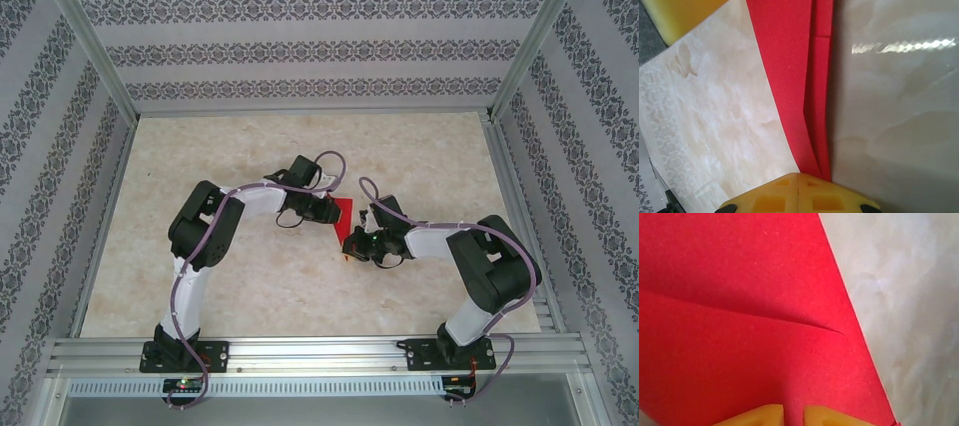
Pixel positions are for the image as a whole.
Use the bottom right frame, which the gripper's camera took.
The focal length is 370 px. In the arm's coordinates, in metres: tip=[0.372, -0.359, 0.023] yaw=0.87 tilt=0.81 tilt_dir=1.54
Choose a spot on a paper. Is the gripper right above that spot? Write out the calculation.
Paper: pixel (685, 277)
Where the gripper would land: (787, 419)
Error right in the image: about -0.027 m
Error up in the image: about 0.036 m
Image right, in the arm's axes = (cos(yaw), sin(yaw)) = (cos(0.87), sin(0.87)) = (0.645, 0.764)
Image up, in the arm's axes = (-sin(yaw), cos(yaw)) = (-0.764, 0.645)
Move = error right * image right + error up * image up = -0.027 * (0.645, 0.764) + 0.036 * (-0.764, 0.645) = (-0.045, 0.003) m
Target = tip + move = (0.372, -0.359) + (-0.045, 0.003) = (0.327, -0.356) m
Length of the move = sqrt((-0.045)^2 + 0.003^2) = 0.045 m
Lined up (within 0.02 m)? 0.045 >= 0.02, so no
